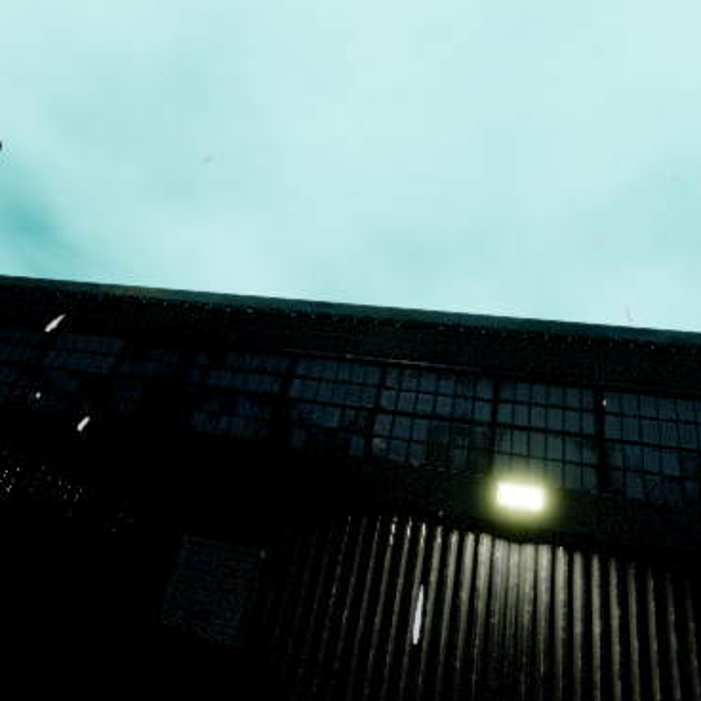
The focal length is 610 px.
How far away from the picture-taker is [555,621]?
20.1 feet

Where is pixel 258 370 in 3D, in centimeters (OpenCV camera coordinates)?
(-129, 28, 839)

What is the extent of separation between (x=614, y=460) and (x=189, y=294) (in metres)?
6.05

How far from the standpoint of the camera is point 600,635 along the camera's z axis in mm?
6033

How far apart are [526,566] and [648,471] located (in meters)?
1.85

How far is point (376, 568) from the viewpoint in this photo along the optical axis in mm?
6564

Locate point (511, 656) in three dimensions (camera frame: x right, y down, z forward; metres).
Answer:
(1.55, 2.96, 5.98)

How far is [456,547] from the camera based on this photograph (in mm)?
6624

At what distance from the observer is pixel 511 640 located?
6.06m

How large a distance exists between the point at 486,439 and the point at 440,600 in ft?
6.68

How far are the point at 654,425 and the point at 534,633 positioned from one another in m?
2.88

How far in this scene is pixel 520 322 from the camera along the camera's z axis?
8068 millimetres

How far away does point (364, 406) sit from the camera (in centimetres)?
790

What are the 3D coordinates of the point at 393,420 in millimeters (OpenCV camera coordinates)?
(529, 883, 7751)

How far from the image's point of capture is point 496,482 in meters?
7.01

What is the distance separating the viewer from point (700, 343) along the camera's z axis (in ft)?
25.1
